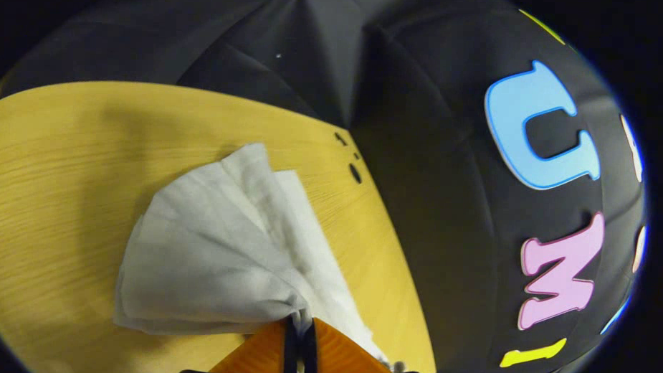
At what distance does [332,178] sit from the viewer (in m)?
0.39

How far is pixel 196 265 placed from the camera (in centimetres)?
9.8

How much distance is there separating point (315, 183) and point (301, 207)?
8.2 cm

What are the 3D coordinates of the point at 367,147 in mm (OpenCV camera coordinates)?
(100, -123, 621)

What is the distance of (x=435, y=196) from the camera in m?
0.53

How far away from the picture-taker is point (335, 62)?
1.702 feet

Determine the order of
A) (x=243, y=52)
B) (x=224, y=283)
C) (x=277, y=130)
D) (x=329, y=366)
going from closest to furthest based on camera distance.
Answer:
(x=329, y=366)
(x=224, y=283)
(x=277, y=130)
(x=243, y=52)

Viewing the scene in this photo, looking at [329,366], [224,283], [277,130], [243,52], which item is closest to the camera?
[329,366]

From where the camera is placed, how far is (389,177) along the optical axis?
0.60m

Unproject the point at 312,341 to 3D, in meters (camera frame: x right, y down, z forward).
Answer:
(-0.006, 0.079, 0.081)

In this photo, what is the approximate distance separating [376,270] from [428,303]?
1.204 feet

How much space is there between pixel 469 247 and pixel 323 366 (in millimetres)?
564

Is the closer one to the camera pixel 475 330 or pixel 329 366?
pixel 329 366

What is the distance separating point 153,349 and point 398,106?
62.2cm

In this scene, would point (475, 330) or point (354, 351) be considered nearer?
point (354, 351)

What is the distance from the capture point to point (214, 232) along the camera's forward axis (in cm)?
12.5

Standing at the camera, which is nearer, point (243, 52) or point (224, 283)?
point (224, 283)

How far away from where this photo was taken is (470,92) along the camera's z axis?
407mm

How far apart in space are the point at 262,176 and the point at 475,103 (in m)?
0.49

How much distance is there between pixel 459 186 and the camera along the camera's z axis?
0.48 metres

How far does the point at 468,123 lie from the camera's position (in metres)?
0.43

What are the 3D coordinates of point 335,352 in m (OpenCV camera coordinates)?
(0.005, 0.077, 0.072)

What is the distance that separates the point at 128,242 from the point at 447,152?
567 millimetres
